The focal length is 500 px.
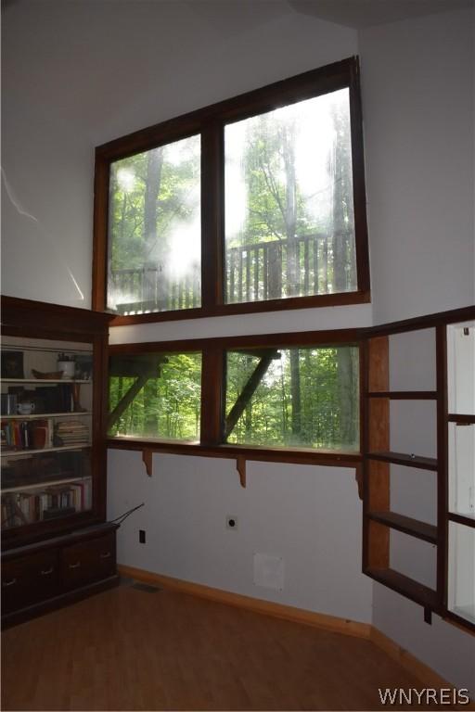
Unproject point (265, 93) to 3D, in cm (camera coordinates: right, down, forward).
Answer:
(21, -196, 375)

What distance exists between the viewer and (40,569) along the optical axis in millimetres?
3555

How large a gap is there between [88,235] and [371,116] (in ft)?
8.62

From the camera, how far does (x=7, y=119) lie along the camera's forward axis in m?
3.95

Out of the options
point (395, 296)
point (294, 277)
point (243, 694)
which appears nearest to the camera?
point (243, 694)

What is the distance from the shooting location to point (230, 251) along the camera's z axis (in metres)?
4.00

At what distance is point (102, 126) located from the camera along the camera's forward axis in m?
4.60

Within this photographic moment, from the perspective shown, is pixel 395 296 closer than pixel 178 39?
Yes

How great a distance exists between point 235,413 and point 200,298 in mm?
978

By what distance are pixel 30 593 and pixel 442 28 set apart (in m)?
4.39

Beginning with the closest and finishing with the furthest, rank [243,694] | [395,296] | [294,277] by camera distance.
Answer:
1. [243,694]
2. [395,296]
3. [294,277]

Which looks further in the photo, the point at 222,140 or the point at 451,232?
the point at 222,140

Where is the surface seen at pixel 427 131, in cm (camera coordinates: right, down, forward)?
(109, -130, 291)

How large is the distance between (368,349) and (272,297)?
3.21ft

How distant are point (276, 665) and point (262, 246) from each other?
2768mm

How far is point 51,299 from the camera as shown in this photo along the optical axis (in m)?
4.24

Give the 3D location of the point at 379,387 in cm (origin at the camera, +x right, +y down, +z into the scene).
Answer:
(87, 20, 308)

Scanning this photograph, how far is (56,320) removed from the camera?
3879mm

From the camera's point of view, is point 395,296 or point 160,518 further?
point 160,518

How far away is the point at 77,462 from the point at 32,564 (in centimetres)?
84

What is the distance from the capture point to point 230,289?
3.98 meters

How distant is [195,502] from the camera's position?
396 cm

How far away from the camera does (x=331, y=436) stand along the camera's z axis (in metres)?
3.47
